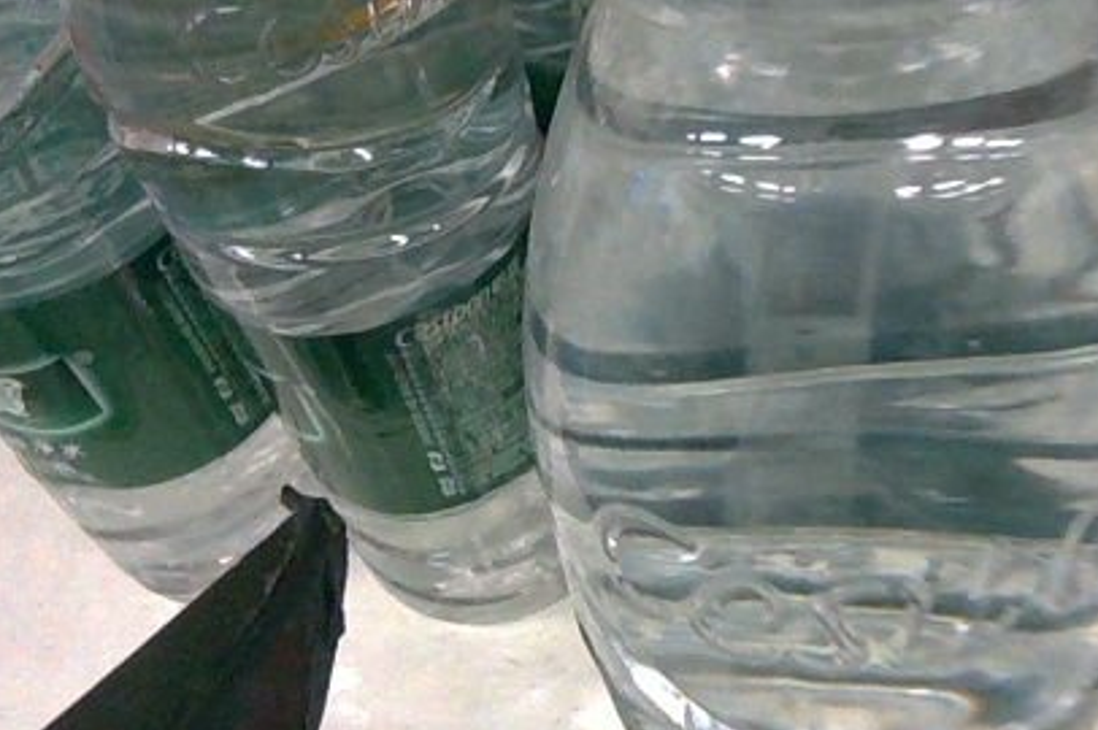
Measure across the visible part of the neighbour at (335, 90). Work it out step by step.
Physical size ≈ 5.7 cm
Endpoints: (135, 170), (510, 21)
Apparent size = sqrt((510 - 135)^2 + (170 - 21)^2) = 404 px
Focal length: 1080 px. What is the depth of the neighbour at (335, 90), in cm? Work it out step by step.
Distance from the camera = focal length * physical size / apparent size = 1080 * 5.7 / 404 = 15.2 cm
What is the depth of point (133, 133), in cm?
14.9
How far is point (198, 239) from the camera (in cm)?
15.8
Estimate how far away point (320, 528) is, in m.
0.096
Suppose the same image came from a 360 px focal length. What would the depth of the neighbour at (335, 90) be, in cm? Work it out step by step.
Distance from the camera = focal length * physical size / apparent size = 360 * 5.7 / 404 = 5.1 cm
